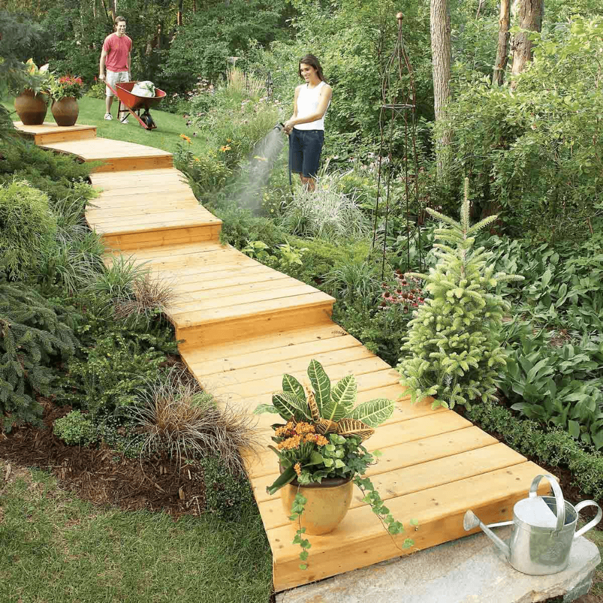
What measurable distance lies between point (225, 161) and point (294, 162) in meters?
1.01

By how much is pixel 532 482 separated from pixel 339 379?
135 cm

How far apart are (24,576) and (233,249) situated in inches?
133

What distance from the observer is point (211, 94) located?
11.3m

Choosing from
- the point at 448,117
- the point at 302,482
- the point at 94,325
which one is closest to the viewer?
the point at 302,482

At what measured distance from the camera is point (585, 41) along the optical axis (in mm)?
4316

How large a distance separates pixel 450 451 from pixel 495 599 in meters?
0.77

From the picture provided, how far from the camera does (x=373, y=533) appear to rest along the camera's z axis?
254cm

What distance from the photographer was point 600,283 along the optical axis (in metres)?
4.60

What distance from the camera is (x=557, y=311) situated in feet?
15.2

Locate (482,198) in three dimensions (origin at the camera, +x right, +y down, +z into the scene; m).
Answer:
(1.65, -0.94, 5.72)

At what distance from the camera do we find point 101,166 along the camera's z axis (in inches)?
264

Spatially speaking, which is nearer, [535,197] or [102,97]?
[535,197]

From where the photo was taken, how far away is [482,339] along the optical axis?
335 centimetres

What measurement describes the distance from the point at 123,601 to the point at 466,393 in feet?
6.71

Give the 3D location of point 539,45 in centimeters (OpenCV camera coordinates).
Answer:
(174, -186, 456)

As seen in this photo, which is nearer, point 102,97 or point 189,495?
point 189,495

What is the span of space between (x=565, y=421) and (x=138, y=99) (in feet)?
25.0

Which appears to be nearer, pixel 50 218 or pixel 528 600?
pixel 528 600

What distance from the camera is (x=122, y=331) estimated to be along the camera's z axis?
12.7 feet

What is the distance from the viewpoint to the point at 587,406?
3422 mm

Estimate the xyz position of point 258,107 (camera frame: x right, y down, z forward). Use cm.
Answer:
(-55, -253, 814)

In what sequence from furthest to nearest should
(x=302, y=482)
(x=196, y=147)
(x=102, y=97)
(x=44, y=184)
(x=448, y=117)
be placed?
(x=102, y=97), (x=196, y=147), (x=448, y=117), (x=44, y=184), (x=302, y=482)
